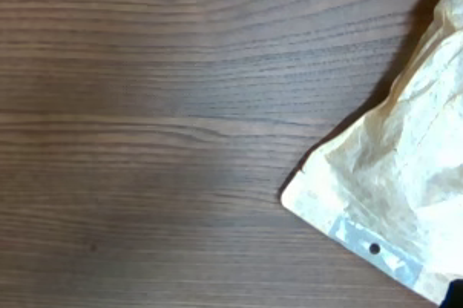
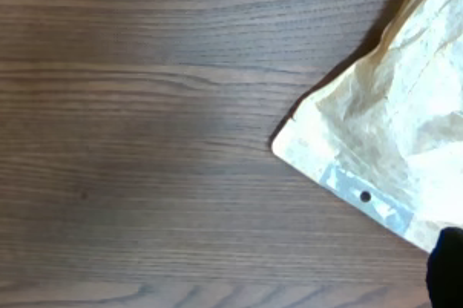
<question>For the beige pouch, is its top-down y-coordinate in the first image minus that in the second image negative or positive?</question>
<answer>Positive.</answer>
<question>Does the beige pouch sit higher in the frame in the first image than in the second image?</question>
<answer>No.</answer>
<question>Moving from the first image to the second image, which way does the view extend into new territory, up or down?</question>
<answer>Down.</answer>
